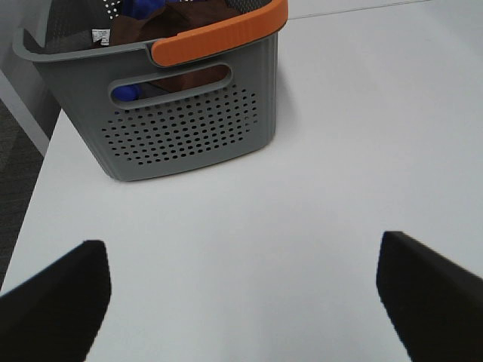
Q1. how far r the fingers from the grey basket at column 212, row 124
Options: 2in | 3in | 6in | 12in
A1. 12in

